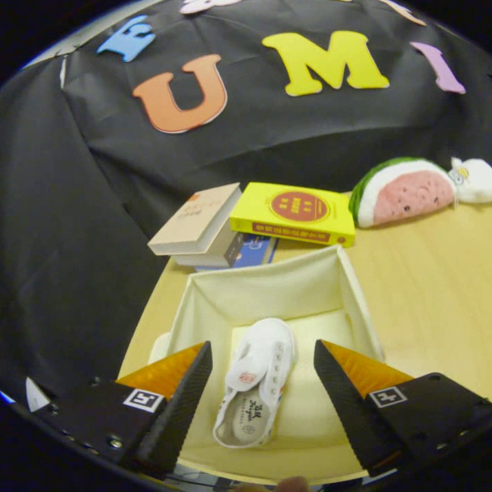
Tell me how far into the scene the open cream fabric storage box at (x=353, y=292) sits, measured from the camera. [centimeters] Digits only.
19.6
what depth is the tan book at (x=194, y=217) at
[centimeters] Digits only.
51.0
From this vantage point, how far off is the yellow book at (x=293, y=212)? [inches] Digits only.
18.4
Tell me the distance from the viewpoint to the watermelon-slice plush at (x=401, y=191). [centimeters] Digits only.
40.5
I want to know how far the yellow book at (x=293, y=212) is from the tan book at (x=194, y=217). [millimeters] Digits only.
235
